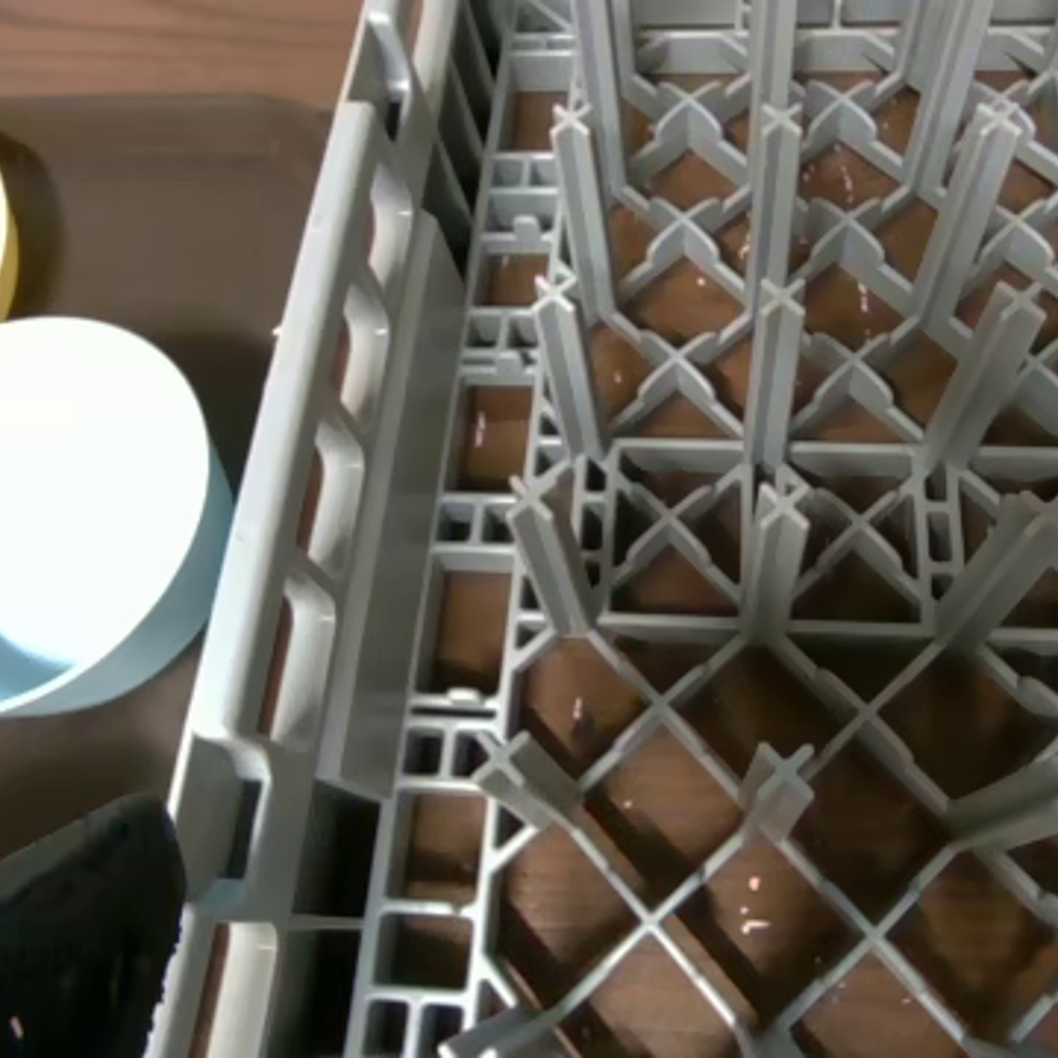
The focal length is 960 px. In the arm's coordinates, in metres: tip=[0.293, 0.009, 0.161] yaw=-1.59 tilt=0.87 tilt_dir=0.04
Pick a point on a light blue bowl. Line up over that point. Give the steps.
Light blue bowl: at (4, 530)
Where the gripper would land: (680, 935)
Offset right in the image ≈ -0.208 m
Offset up in the image ≈ 0.115 m
Image right, in the arm's axes = (cos(yaw), sin(yaw)) = (cos(-1.59), sin(-1.59)) = (-0.019, -1.000)
Image up, in the arm's axes = (-sin(yaw), cos(yaw)) = (1.000, -0.019)
Move = offset right × image right + offset up × image up = -0.208 × (-0.019, -1.000) + 0.115 × (1.000, -0.019) = (0.119, 0.206) m
Goal = tip + move = (0.293, 0.009) + (0.119, 0.206) = (0.412, 0.215) m
Distance to move = √(0.119² + 0.206²) = 0.238 m
Lined up before moving (within 0.02 m)? 0.238 ≥ 0.02, so no
